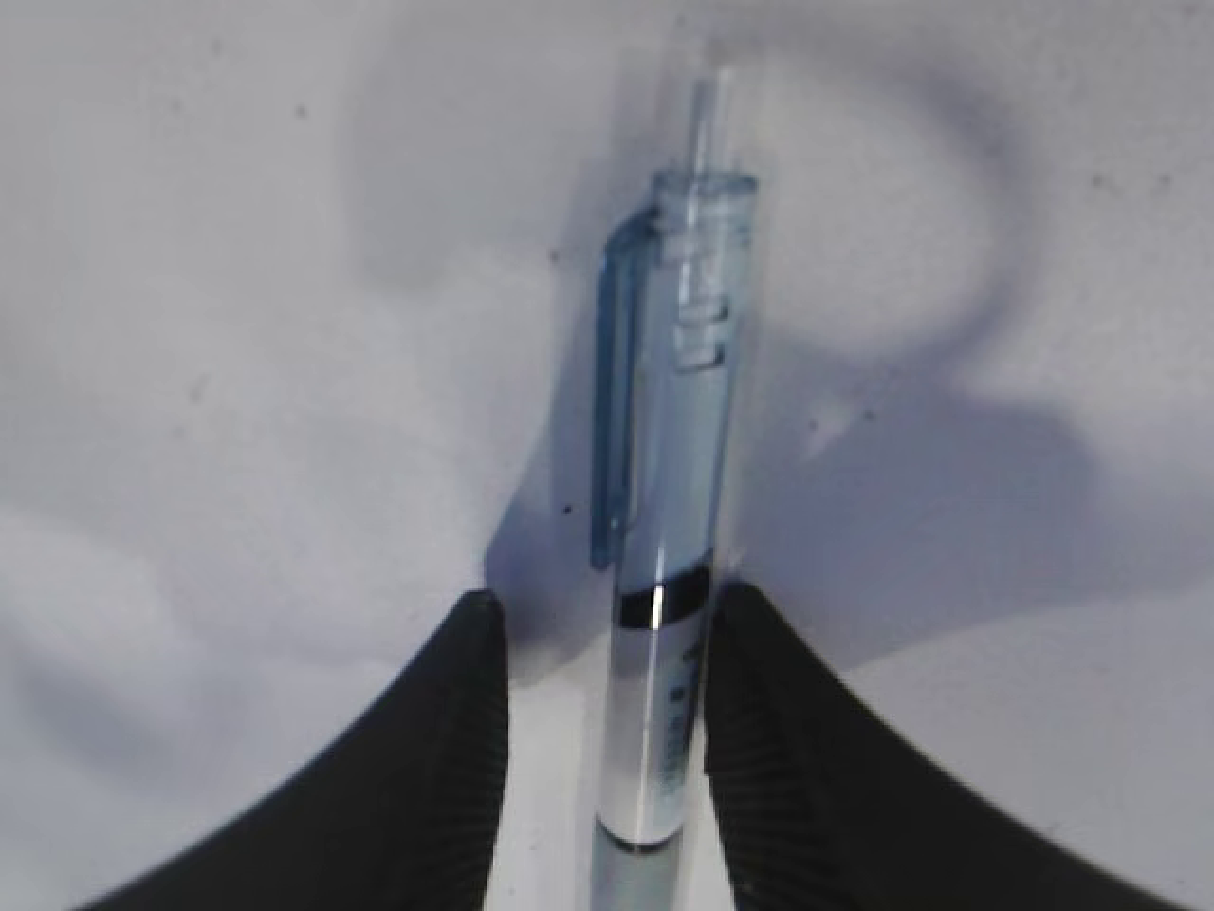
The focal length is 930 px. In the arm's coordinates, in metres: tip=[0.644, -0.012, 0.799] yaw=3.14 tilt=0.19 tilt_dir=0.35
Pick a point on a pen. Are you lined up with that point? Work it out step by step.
Pen: at (676, 260)
Spot straight below the gripper: (601, 614)
Offset right in the picture ≈ 0.008 m
Offset up in the picture ≈ 0.049 m
Picture right, in the arm's axes = (cos(yaw), sin(yaw)) = (cos(3.14), sin(3.14)) = (-1.000, 0.002)
Picture up, in the arm's axes = (-sin(yaw), cos(yaw)) = (-0.002, -1.000)
Move = offset right * picture right + offset up * picture up = 0.008 * (-1.000, 0.002) + 0.049 * (-0.002, -1.000) = (-0.008, -0.049) m
Goal = tip + move = (0.644, -0.012) + (-0.008, -0.049) = (0.636, -0.061) m
Distance to move = sqrt((-0.008)^2 + (-0.049)^2) = 0.050 m
Lined up (within 0.02 m)? 0.050 >= 0.02, so no
